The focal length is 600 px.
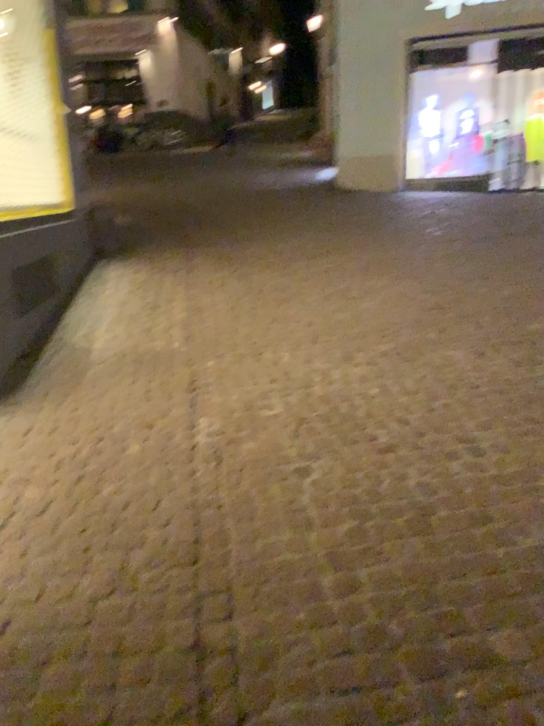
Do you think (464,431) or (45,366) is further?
(45,366)

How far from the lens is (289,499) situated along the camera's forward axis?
2221 millimetres

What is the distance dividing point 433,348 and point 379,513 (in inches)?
65.0

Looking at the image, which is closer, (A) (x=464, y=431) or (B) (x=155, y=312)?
(A) (x=464, y=431)

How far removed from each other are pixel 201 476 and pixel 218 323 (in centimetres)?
179

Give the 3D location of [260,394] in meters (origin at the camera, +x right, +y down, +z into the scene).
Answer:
(-0.05, 0.20, 3.05)

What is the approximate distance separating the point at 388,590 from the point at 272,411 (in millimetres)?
1224

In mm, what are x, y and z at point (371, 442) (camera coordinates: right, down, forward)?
(431, 375, 2576)

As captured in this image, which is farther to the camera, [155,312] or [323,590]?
[155,312]

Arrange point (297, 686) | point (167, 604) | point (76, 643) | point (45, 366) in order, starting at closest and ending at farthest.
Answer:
point (297, 686)
point (76, 643)
point (167, 604)
point (45, 366)

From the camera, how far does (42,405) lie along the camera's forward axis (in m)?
2.91

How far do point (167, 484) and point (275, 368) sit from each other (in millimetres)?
1181

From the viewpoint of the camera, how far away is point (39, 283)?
373cm

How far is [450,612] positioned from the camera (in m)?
1.70

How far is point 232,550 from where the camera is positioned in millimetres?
1976

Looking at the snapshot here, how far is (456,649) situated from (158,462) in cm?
134

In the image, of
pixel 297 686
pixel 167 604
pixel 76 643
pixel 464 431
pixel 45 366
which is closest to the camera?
pixel 297 686

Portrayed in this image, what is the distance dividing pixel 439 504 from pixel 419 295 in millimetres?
2602

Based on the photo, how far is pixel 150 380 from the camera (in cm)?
321

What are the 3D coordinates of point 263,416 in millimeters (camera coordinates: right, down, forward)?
(-35, 291, 2826)

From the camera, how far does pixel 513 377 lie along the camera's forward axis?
10.5ft

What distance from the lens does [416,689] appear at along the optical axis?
57.9 inches

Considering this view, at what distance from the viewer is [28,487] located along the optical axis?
89.3 inches
